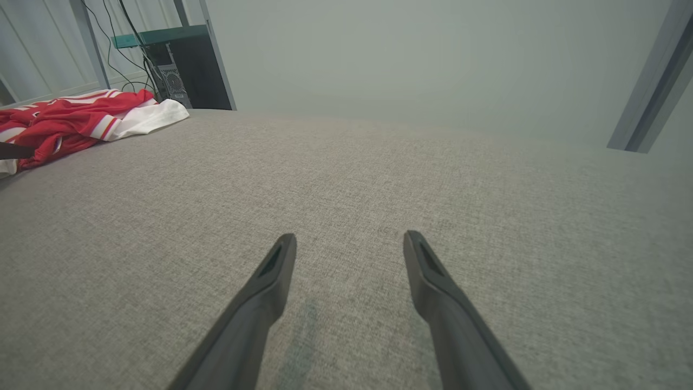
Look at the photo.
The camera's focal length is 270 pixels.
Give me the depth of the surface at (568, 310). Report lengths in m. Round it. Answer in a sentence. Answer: Seen from the camera, the surface at (568, 310) lies at a depth of 0.11m.
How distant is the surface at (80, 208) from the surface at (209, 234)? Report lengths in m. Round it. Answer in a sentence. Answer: The distance separating the surface at (209, 234) and the surface at (80, 208) is roughly 0.13m.
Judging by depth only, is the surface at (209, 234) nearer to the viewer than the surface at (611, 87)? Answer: Yes.
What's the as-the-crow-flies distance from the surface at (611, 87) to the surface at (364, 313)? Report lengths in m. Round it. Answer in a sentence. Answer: Taking depth into account, the surface at (611, 87) and the surface at (364, 313) are 0.59m apart.
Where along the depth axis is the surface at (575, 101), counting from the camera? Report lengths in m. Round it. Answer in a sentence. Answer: The surface at (575, 101) is at a depth of 0.46m.
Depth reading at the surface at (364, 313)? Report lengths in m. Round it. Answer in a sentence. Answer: Relative to the camera, the surface at (364, 313) sits at a depth of 0.11m.
